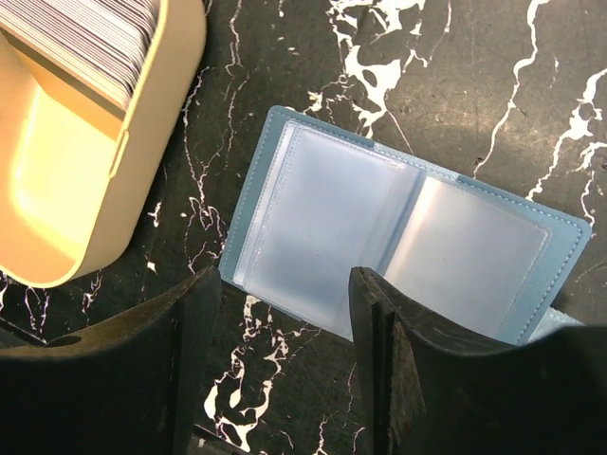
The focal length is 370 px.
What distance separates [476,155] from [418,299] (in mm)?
74

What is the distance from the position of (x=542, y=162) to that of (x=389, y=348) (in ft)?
0.421

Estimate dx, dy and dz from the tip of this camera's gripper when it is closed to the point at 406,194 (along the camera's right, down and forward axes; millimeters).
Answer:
(57, -34, 28)

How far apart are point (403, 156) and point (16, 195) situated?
0.242 metres

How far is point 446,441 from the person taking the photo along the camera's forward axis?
6.6 centimetres

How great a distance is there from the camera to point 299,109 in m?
0.193

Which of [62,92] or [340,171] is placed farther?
[62,92]

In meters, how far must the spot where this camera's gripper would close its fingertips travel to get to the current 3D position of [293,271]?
0.046

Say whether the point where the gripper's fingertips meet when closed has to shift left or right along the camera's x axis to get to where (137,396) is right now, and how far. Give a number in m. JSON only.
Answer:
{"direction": "left", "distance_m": 0.023}

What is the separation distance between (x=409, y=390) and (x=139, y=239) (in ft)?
0.673

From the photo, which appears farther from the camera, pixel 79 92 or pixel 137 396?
pixel 79 92

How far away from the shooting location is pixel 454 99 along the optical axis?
17.1 centimetres

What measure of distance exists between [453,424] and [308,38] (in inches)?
7.04

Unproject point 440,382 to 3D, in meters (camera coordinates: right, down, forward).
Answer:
(0.022, 0.025, 0.061)

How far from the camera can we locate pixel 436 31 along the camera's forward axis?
168 millimetres

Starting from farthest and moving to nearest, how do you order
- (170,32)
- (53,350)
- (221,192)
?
(221,192) → (170,32) → (53,350)

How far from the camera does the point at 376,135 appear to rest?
0.604 feet

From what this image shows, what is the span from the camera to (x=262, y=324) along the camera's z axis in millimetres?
222

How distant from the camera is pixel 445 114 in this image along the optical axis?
0.173 metres

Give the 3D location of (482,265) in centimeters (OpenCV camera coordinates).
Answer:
(8.5, 1.7, 17.6)

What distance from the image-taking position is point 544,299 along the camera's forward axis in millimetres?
174

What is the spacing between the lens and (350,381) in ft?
0.698

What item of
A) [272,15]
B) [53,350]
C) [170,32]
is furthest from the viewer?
[272,15]

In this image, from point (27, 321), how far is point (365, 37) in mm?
307

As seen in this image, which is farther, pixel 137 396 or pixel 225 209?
pixel 225 209

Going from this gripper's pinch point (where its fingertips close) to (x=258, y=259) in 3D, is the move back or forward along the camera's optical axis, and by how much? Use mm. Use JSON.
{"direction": "forward", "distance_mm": 51}

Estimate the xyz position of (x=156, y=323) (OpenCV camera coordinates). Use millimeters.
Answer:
(-34, 21, 86)
